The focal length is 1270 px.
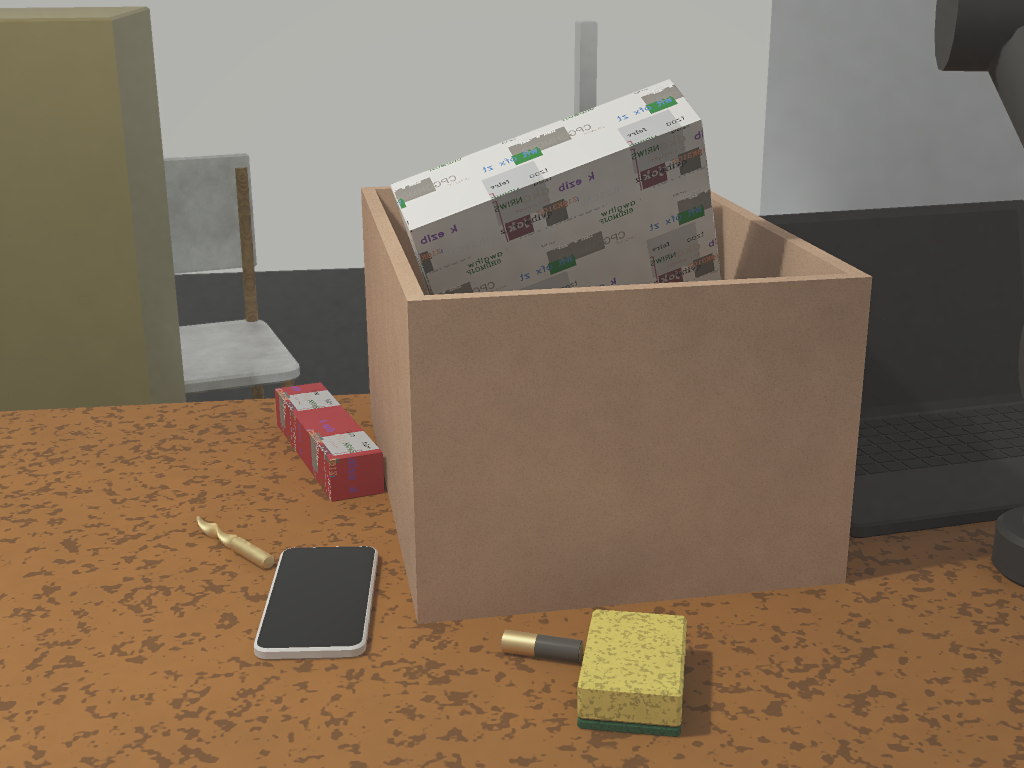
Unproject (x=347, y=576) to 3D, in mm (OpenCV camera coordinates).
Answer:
(-114, 134, 885)

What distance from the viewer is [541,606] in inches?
33.52

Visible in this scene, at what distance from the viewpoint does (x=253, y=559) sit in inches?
36.05

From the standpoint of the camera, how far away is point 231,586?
0.89 meters

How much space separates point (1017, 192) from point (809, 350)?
4.22 m

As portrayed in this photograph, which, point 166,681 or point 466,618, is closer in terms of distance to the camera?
point 166,681

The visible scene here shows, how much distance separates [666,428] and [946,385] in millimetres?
476

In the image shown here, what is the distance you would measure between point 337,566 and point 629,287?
29.2cm

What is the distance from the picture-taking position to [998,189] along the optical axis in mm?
4742

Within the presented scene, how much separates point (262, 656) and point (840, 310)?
429 mm

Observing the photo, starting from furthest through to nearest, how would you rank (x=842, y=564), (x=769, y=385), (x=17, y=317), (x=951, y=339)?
(x=17, y=317), (x=951, y=339), (x=842, y=564), (x=769, y=385)

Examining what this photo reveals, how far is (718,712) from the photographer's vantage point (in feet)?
2.43

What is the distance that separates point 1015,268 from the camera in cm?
120.8

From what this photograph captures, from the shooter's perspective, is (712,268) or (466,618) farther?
(712,268)

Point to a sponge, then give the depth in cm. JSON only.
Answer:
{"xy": [633, 673], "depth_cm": 72.6}

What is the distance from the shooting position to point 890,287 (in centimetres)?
117.6

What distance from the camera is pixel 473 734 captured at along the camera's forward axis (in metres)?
0.72

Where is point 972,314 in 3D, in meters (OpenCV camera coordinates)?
(0.433, -0.065, 1.197)
